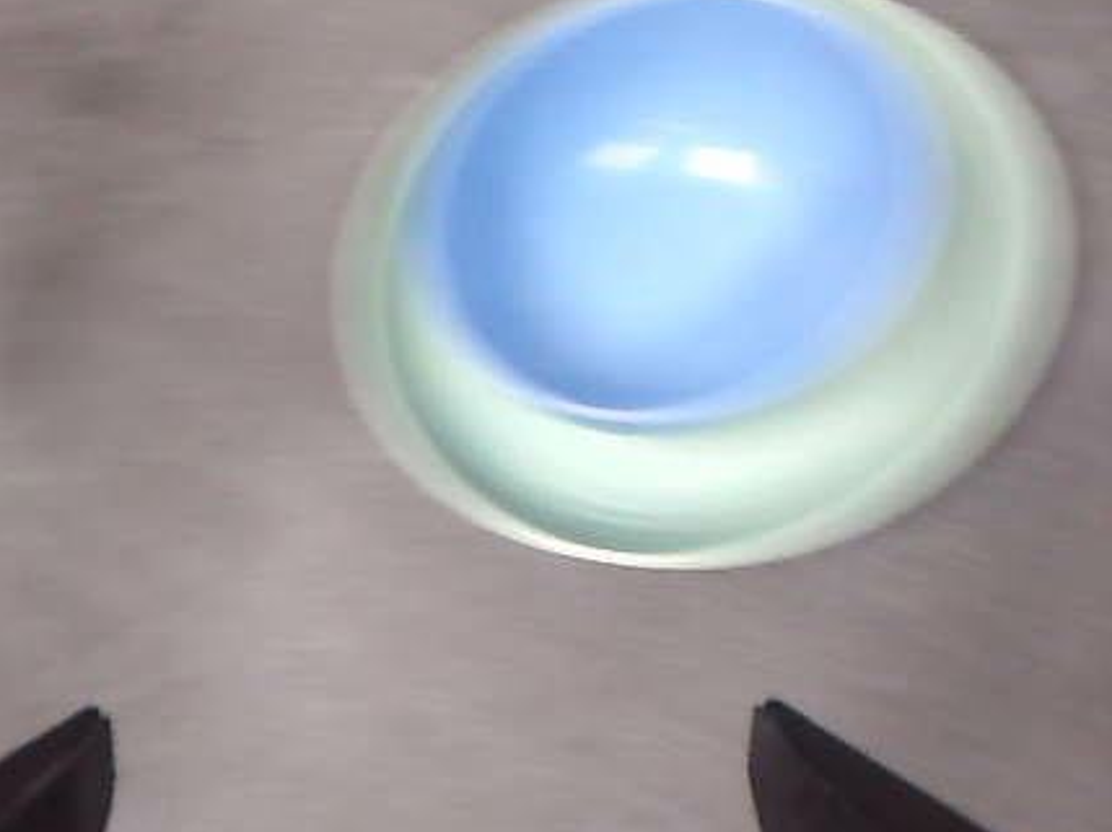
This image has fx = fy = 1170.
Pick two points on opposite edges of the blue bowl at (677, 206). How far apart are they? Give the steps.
True size ≈ 13.5 cm
Opposite edges: (513, 382), (842, 23)
Size in the image = √((842 - 513)² + (382 - 23)²) = 487 px
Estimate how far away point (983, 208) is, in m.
0.344
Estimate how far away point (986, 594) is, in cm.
31.9
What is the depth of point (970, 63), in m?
0.348
